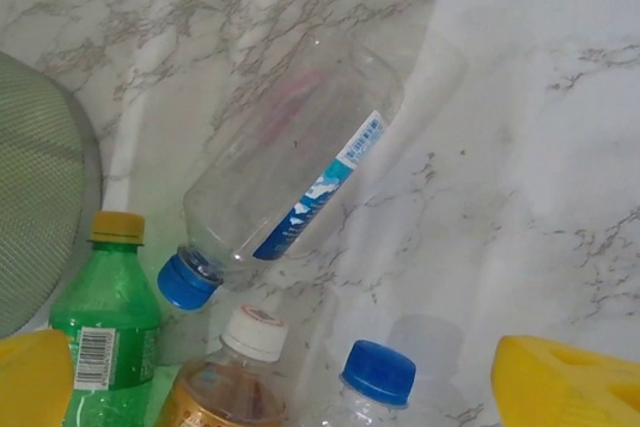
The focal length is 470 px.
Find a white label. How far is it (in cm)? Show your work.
Location: (97, 340)
Edges: (91, 389), (98, 328)
Span in pixels = √((98 - 91)² + (389 - 328)²) = 61 px
Real span ≈ 3.1 cm
Distance from the camera = focal length · real span / span in pixels = 470 · 3.1 / 61 = 23.9 cm
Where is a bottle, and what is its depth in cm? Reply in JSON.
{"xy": [108, 310], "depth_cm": 25.2}
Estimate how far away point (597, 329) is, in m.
0.205
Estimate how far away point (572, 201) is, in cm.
21.7
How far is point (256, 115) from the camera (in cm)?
25.1
